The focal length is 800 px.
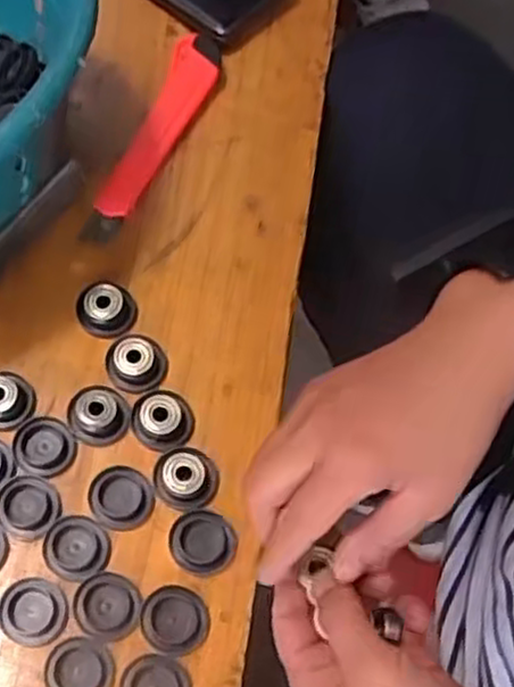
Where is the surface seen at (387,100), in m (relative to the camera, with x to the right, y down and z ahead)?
(0.087, -0.167, 0.603)

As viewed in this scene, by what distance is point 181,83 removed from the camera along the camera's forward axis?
52.3 centimetres

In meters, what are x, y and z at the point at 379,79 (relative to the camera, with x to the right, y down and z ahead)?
(0.080, -0.180, 0.595)

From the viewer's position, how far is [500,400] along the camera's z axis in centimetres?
34.4

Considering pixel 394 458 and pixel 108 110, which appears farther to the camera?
pixel 108 110

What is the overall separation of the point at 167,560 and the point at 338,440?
119mm

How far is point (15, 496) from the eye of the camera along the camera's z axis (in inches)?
15.84

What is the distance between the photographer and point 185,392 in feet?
1.44

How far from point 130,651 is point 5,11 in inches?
15.11

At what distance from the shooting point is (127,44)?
0.57m

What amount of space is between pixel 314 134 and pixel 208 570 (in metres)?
0.28

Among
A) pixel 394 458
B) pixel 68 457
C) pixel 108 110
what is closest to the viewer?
pixel 394 458

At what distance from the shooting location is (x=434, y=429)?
0.34 metres

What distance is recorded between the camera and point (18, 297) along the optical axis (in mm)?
456

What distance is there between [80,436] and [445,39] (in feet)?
1.19

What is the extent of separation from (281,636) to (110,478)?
0.385ft

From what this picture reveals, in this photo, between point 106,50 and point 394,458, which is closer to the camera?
point 394,458

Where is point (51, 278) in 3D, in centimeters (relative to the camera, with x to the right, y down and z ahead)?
(-12.2, -3.7, 46.4)

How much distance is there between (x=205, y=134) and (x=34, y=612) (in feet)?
1.02

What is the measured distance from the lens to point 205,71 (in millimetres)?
527

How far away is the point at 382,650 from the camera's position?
0.34 metres

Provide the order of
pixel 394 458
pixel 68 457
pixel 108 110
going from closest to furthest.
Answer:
pixel 394 458 < pixel 68 457 < pixel 108 110

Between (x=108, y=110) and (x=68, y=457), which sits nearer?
(x=68, y=457)
